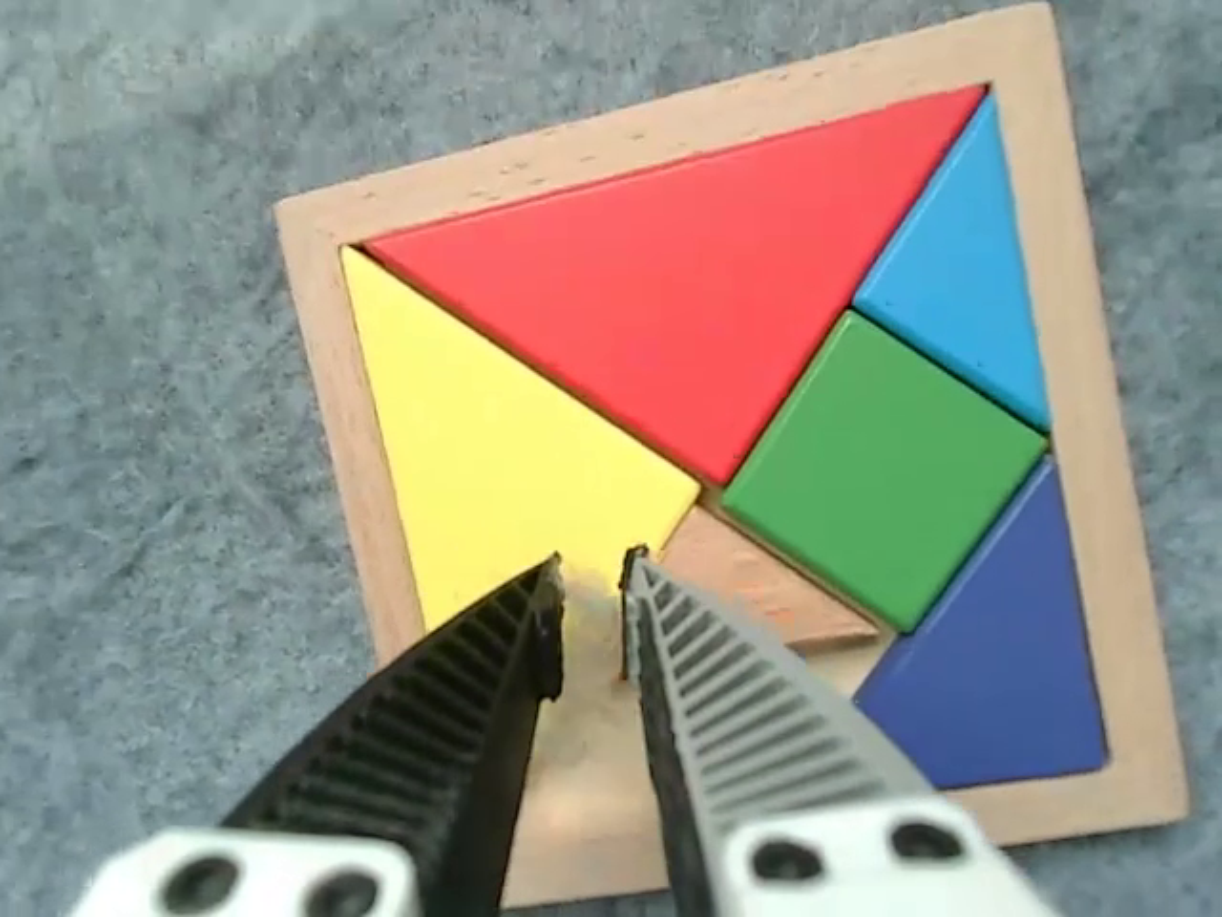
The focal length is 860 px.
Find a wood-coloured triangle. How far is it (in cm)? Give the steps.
Location: (711, 554)
Opposite edges: (674, 532), (841, 643)
Size in the image = √((841 − 674)² + (643 − 532)²) = 201 px
Actual size ≈ 3.0 cm
Depth = focal length × actual size ÷ size in the image = 860 × 3.0 ÷ 201 = 12.8 cm
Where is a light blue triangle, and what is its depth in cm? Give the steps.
Location: (944, 287)
Opposite edges: (859, 289), (1023, 261)
Size in the image = √((1023 − 859)² + (289 − 261)²) = 166 px
Actual size ≈ 2.3 cm
Depth = focal length × actual size ÷ size in the image = 860 × 2.3 ÷ 166 = 11.9 cm
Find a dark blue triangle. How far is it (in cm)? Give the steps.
Location: (986, 698)
Opposite edges: (894, 643), (1080, 611)
Size in the image = √((1080 − 894)² + (643 − 611)²) = 189 px
Actual size ≈ 2.7 cm
Depth = focal length × actual size ÷ size in the image = 860 × 2.7 ÷ 189 = 12.3 cm
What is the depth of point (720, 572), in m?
0.133
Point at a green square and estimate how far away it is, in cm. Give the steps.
Location: (884, 467)
Opposite edges: (815, 574), (948, 375)
Size in the image = √((948 − 815)² + (574 − 375)²) = 239 px
Actual size ≈ 3.5 cm
Depth = focal length × actual size ÷ size in the image = 860 × 3.5 ÷ 239 = 12.6 cm
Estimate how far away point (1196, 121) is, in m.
0.127
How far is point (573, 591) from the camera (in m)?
0.137
